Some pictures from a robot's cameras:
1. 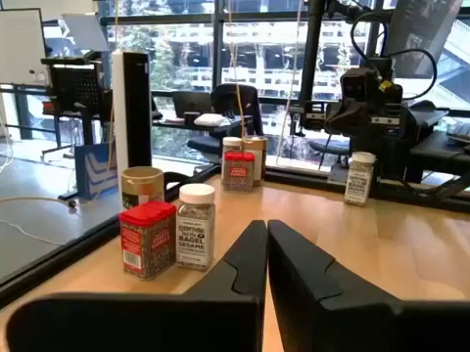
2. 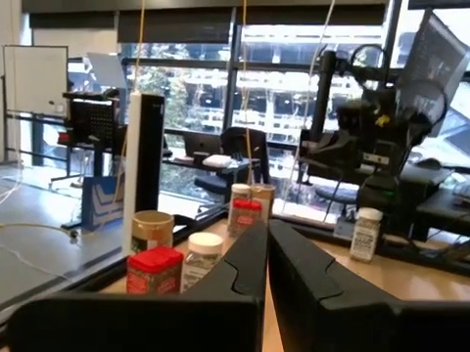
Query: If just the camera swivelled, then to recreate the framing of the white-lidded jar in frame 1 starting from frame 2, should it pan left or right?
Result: Right
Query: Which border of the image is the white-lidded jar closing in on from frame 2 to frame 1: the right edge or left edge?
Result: Left edge
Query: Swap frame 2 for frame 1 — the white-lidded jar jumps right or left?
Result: Left
